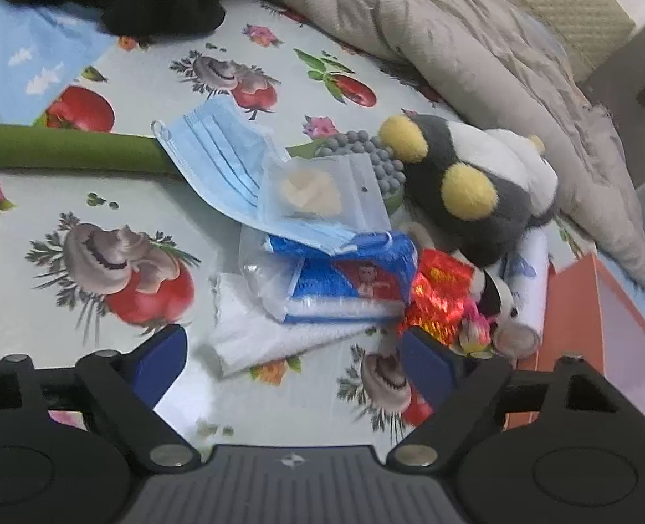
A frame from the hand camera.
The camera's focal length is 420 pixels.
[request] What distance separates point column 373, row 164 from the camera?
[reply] 0.399 meters
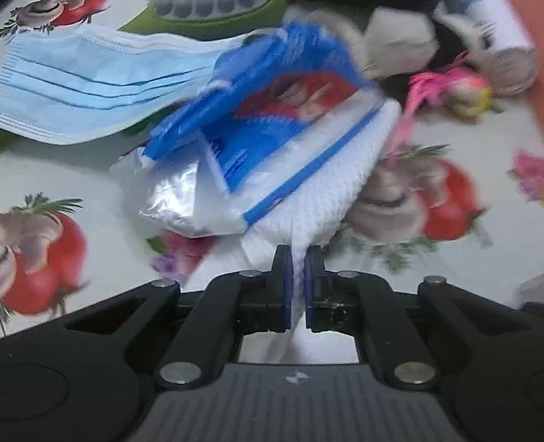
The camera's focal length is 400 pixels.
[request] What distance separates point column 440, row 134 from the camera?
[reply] 0.270 meters
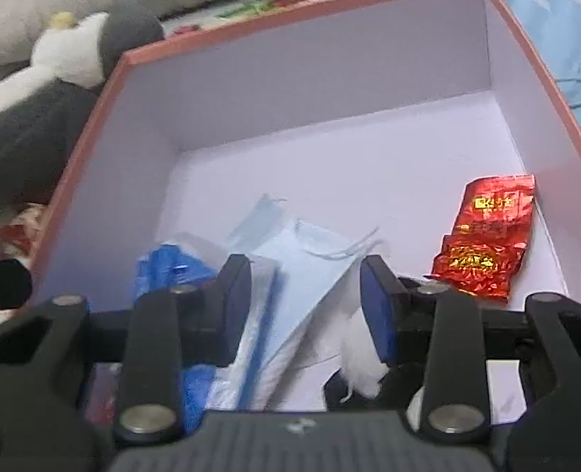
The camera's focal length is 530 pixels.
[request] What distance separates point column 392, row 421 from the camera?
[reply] 0.066 meters
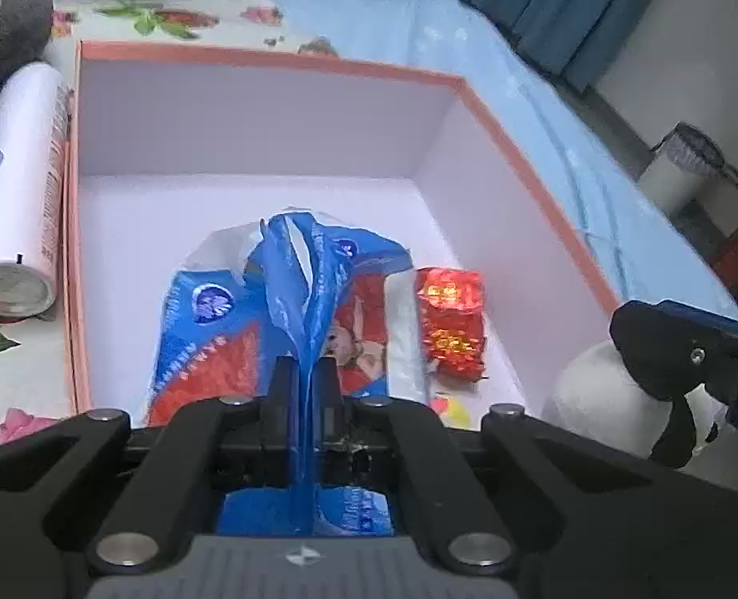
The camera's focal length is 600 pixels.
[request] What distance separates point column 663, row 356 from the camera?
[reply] 0.181 meters
